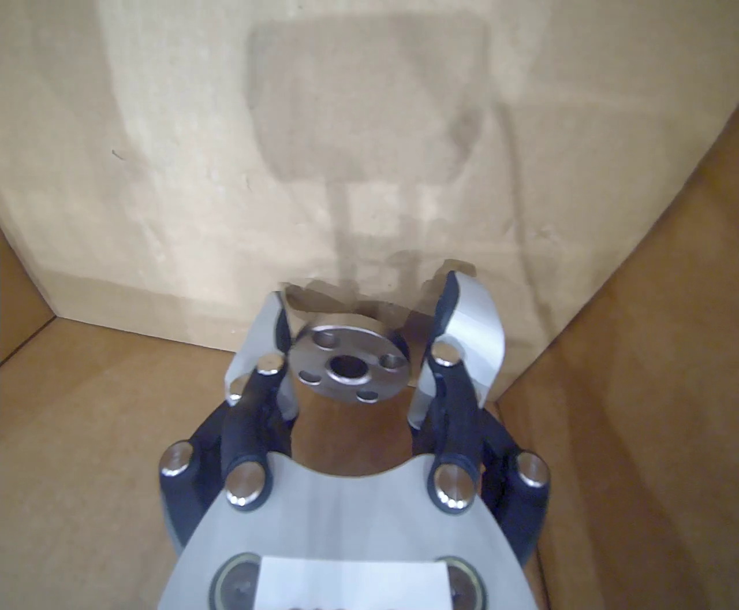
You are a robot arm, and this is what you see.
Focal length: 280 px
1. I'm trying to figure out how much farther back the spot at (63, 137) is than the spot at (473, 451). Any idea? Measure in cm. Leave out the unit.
3.5
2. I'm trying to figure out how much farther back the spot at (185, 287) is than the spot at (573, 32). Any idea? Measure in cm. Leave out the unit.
7.7
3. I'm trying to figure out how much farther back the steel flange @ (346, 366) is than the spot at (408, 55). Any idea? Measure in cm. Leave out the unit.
6.6
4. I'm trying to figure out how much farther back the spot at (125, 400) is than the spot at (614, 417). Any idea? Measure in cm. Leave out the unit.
5.2
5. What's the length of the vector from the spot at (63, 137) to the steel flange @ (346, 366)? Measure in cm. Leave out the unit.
15.3
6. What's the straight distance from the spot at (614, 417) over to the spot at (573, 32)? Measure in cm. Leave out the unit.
13.6
